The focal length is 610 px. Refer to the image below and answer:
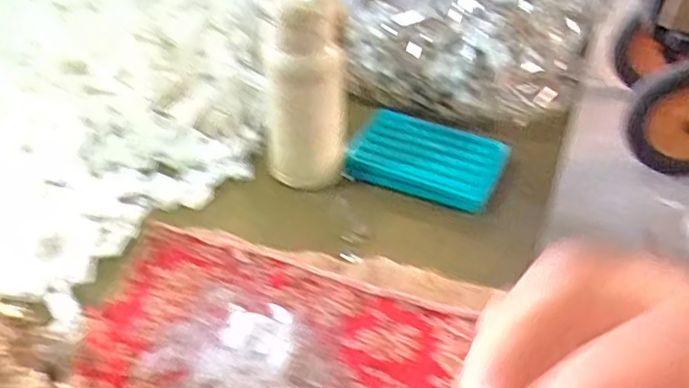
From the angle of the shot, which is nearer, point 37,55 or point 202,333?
point 202,333

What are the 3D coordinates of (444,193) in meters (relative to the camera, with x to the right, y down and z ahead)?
(0.088, 0.000, 0.536)

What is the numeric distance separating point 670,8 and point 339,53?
4.381 ft

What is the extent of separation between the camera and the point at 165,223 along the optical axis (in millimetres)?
503

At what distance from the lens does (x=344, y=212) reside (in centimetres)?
52.5

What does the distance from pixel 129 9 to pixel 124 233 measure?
28.4cm

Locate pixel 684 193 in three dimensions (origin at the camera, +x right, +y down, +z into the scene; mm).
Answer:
(969, -1, 1731)

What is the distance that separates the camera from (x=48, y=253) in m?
0.479

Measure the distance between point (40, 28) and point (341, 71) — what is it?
355 mm

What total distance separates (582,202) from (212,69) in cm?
129.9

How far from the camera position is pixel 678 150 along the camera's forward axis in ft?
5.517

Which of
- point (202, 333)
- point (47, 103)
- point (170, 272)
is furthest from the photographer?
point (47, 103)

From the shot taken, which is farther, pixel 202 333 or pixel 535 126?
pixel 535 126

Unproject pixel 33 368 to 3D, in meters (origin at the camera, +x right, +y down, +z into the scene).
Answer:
(-0.197, 0.110, 0.384)

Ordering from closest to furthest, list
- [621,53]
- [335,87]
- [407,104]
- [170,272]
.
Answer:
[170,272] < [335,87] < [407,104] < [621,53]

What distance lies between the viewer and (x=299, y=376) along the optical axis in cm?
38.9

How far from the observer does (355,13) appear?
684 mm

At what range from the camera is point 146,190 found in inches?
21.47

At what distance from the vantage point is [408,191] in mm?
548

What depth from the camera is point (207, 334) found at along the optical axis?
1.357 feet

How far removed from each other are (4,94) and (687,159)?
67.45 inches

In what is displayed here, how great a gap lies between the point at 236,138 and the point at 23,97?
208mm
